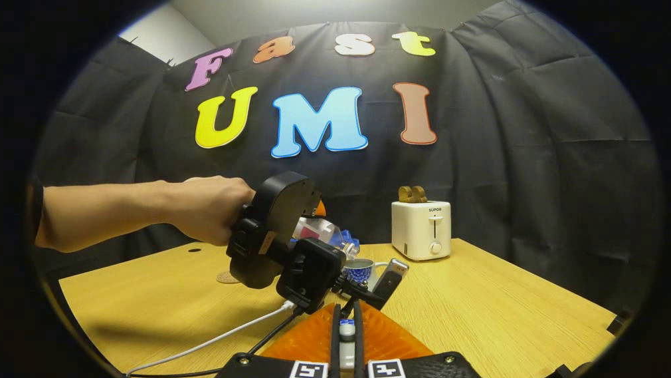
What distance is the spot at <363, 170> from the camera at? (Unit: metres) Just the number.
0.744

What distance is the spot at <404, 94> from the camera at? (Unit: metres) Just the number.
0.770

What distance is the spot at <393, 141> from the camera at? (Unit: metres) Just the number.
0.751

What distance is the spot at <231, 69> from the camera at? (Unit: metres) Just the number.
0.828

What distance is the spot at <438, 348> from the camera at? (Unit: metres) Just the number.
0.154

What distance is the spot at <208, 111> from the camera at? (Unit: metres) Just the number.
0.774

